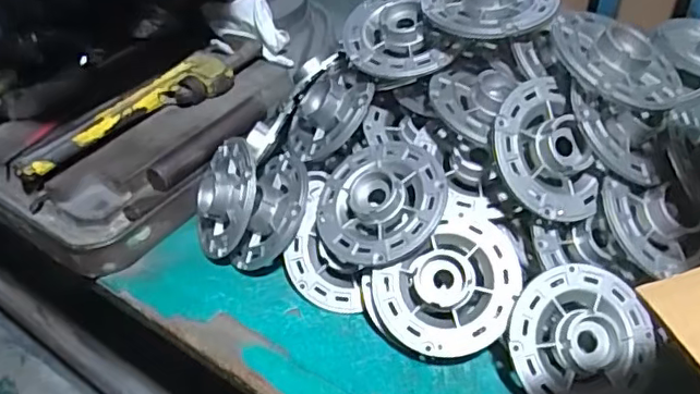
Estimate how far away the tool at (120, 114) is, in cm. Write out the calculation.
Opposite edges: (15, 174), (227, 63)
Actual span parallel to the image plane ~ 24.4 cm
Apparent span = sqrt((227 - 15)**2 + (174 - 63)**2) = 239 px
Focal length ~ 630 px
Depth = focal length * actual span / apparent span = 630 * 24.4 / 239 = 64.3 cm
